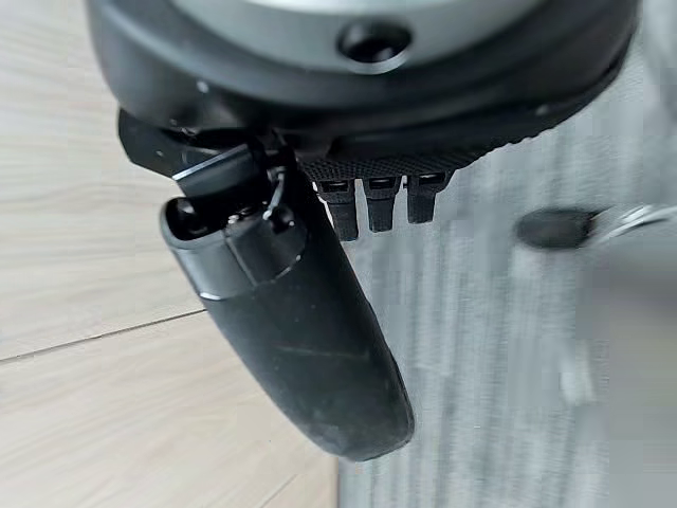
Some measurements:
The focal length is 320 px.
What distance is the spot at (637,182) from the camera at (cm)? That's 46.6 centimeters.
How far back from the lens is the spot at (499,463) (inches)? Its depth is about 25.9 inches.
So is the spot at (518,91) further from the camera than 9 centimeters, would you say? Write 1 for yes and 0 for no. 0
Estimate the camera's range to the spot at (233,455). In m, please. The depth is 0.536 meters.
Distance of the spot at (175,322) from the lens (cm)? 46.0 centimeters.
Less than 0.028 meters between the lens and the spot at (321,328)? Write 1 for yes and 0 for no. 0
